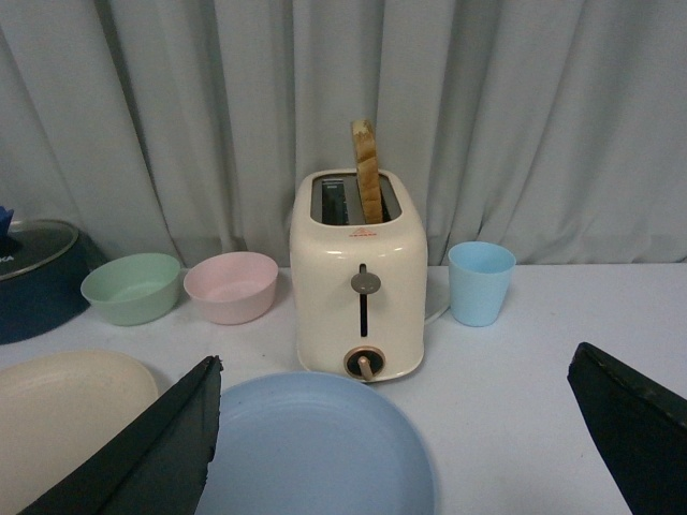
What's the biggest dimension of the light blue cup? Tell me briefly.
Answer: My estimate is 103 mm.
Before the grasp: does the light blue cup fit within a 30 mm grip aperture?
Answer: No.
which one closer to camera, the blue plate located at [311, 442] or the light blue cup? Tell me briefly.
Answer: The blue plate is nearer.
what is distance between the cream-beige plate located at [66, 401] and the light blue cup located at [470, 299]
Tell me briefly.
Answer: Somewhere around 437 mm.
